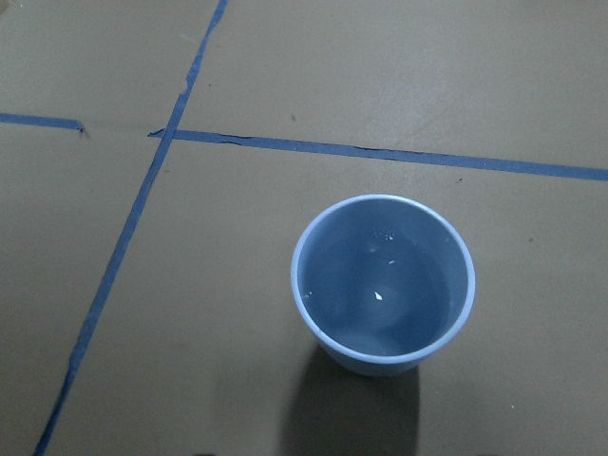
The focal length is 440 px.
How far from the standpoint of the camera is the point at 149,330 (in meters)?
0.296

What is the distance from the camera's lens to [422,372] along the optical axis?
26.7 centimetres

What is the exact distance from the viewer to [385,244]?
0.235 metres

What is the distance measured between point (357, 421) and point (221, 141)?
236mm

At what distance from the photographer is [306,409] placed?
26.4 centimetres

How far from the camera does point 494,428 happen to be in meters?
0.250

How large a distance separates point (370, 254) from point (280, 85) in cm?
20.9

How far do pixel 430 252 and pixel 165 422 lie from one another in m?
0.189

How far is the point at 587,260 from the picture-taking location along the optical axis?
289 millimetres

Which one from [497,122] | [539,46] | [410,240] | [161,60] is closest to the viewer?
[410,240]

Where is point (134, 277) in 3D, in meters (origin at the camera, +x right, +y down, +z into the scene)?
(-0.122, 0.037, 0.314)

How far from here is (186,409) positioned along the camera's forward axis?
0.270 m

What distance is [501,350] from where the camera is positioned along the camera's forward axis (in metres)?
0.269

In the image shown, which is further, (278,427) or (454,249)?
(278,427)

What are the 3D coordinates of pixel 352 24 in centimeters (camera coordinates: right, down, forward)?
(4.5, -19.1, 41.4)

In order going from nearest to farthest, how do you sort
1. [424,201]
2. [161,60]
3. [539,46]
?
1. [424,201]
2. [539,46]
3. [161,60]

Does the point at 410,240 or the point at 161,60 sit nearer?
the point at 410,240

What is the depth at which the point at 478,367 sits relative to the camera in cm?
26.6

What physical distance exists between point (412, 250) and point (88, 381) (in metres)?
0.221

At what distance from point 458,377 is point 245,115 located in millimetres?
259

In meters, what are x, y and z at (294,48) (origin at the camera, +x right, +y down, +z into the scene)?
(-0.009, -0.164, 0.406)

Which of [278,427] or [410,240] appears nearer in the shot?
[410,240]

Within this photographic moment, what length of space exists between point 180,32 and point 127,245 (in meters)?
0.230
